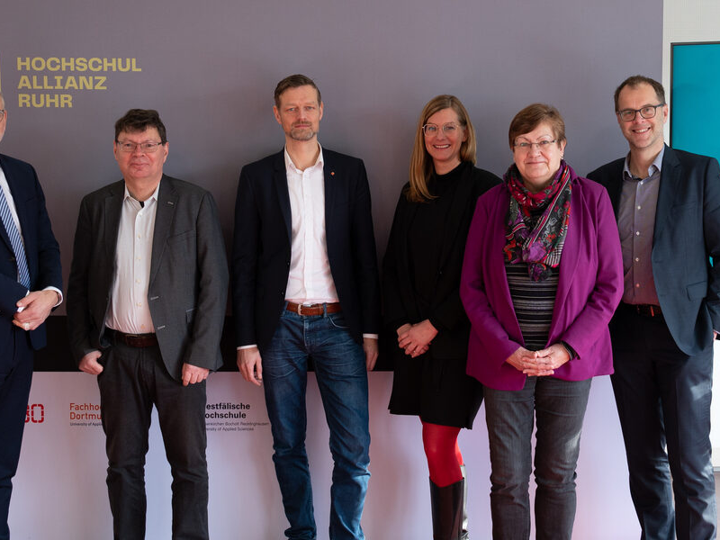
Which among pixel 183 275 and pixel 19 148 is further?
pixel 19 148

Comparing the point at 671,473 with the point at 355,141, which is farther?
the point at 355,141

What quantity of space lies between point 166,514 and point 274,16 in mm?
2377

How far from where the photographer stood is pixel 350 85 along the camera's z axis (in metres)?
3.31

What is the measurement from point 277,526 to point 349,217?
1552mm

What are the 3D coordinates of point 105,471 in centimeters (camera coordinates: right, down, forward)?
(-120, 96, 349)

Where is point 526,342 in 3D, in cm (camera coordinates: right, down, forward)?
(59, 26, 251)

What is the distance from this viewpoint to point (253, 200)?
3012 millimetres

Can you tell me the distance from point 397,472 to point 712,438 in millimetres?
2255

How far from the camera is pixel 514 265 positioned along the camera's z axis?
252 centimetres

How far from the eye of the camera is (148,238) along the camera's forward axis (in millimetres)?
2888

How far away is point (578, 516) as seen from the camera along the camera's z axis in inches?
132

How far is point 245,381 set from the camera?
3409 millimetres

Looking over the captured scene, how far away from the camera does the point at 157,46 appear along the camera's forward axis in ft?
11.0

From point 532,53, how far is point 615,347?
1.40 metres

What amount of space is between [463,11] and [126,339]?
6.73ft

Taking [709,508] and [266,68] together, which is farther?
[266,68]

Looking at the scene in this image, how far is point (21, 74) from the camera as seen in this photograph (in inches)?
133

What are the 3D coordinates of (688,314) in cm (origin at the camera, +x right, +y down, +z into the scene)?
(125, 17, 267)

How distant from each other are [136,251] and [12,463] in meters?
0.98

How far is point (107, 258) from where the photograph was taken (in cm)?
290
